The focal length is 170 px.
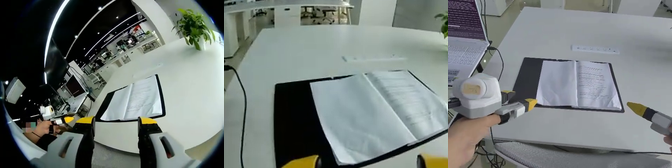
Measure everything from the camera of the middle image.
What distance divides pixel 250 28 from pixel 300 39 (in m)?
3.518

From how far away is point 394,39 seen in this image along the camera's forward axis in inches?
38.28

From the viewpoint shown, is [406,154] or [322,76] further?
[322,76]

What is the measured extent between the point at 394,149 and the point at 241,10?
8.402ft

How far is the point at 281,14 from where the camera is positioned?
7.151ft

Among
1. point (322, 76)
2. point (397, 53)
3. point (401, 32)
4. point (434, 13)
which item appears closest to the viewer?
point (322, 76)

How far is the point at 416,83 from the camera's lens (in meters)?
0.527

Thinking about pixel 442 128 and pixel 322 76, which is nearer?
pixel 442 128

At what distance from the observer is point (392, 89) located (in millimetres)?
479

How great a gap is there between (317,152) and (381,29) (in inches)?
41.72

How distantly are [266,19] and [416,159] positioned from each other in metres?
5.457

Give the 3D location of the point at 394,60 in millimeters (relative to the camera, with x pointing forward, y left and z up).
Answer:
(687, -250, 104)

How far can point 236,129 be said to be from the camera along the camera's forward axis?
0.343 meters

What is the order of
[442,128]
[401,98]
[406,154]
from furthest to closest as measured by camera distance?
[401,98], [442,128], [406,154]

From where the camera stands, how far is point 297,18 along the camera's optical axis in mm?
2289

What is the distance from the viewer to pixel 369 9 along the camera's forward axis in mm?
2792

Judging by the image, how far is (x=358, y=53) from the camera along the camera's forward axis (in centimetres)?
73.6

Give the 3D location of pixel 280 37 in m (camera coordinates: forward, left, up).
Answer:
(0.885, 0.324, 0.257)

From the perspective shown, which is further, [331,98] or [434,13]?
[434,13]

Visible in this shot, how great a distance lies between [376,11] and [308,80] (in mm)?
2817

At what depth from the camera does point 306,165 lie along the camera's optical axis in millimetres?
94

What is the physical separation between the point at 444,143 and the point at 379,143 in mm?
162

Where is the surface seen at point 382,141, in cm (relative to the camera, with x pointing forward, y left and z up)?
(32.6, -9.3, -12.2)
